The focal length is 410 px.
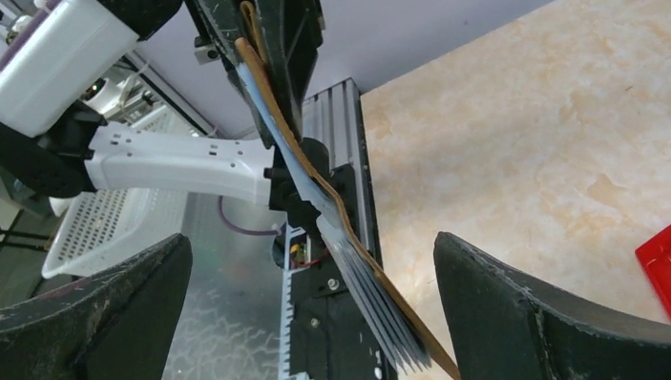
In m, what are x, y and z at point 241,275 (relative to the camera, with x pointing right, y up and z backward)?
(-0.139, -0.124, -0.601)

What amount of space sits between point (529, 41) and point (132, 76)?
2.069 feet

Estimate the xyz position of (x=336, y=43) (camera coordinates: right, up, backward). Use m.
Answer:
(0.001, 0.249, -0.697)

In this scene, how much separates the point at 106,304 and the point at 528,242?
0.415 meters

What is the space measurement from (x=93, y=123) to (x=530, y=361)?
1.552 feet

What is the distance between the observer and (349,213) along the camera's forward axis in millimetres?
556

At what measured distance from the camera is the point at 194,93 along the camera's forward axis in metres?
0.759

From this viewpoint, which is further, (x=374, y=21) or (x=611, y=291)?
(x=374, y=21)

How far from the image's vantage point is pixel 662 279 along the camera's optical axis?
0.318m

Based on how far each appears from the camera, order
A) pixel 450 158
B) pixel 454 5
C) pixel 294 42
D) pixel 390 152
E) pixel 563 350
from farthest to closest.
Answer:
pixel 454 5, pixel 390 152, pixel 450 158, pixel 294 42, pixel 563 350

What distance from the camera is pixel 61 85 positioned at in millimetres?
351

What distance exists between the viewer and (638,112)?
438mm

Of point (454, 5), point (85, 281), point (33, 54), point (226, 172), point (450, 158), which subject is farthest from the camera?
point (454, 5)

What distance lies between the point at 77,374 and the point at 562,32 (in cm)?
64.1

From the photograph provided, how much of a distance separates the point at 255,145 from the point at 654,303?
15.78 inches

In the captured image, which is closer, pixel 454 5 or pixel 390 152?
pixel 390 152

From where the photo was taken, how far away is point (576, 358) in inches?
2.70

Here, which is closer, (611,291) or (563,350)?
(563,350)

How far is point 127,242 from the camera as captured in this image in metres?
0.641

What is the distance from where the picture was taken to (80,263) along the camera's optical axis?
2.181 ft

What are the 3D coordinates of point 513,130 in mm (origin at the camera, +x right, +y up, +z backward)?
(217, 73, -507)

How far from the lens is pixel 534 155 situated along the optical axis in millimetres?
473
